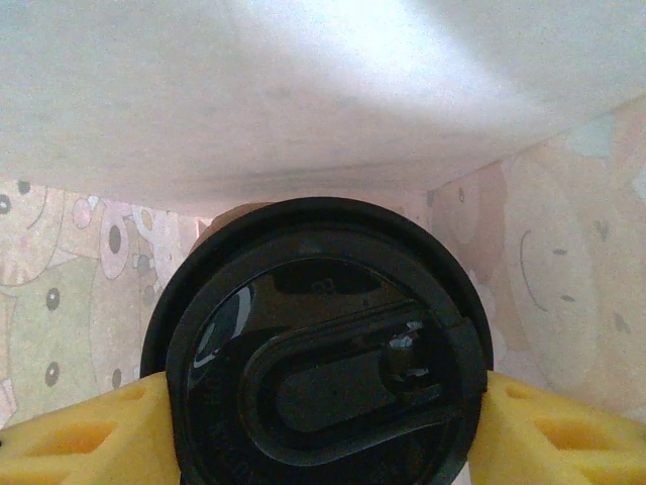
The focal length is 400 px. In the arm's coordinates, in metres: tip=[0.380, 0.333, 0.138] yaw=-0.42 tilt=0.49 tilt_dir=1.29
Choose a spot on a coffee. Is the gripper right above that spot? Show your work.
Coffee: pixel (321, 344)
Where the gripper would land: (325, 396)
Error right in the image ≈ 0.000 m
Error up in the image ≈ 0.014 m
Image right, in the arm's axes = (cos(yaw), sin(yaw)) = (cos(-0.42), sin(-0.42)) = (0.913, -0.408)
Image up, in the arm's axes = (-sin(yaw), cos(yaw)) = (0.408, 0.913)
Move = error right × image right + error up × image up = 0.000 × (0.913, -0.408) + 0.014 × (0.408, 0.913) = (0.006, 0.013) m
Goal = tip + move = (0.380, 0.333) + (0.006, 0.013) = (0.386, 0.346) m
Length of the move = √(0.006² + 0.013²) = 0.014 m
Lined up (within 0.02 m)? 0.014 < 0.02, so yes
